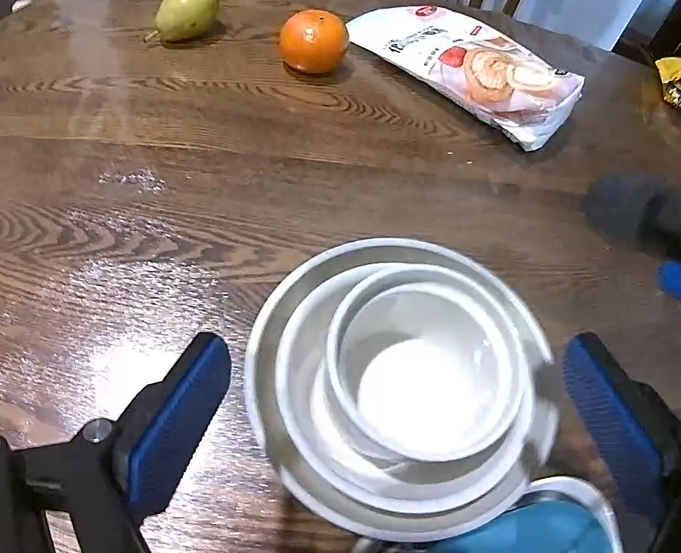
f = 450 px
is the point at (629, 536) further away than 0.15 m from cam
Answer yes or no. Yes
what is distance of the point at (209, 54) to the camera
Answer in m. Looks like 0.349 m.
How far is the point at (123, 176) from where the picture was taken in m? Around 0.272 m.
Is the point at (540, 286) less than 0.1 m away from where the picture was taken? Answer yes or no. No
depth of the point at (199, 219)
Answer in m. 0.267 m from the camera.
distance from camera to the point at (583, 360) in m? The depth is 0.101 m.
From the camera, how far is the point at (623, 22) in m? Roughly 1.153 m from the viewpoint.
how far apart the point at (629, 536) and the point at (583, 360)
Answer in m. ~0.208 m
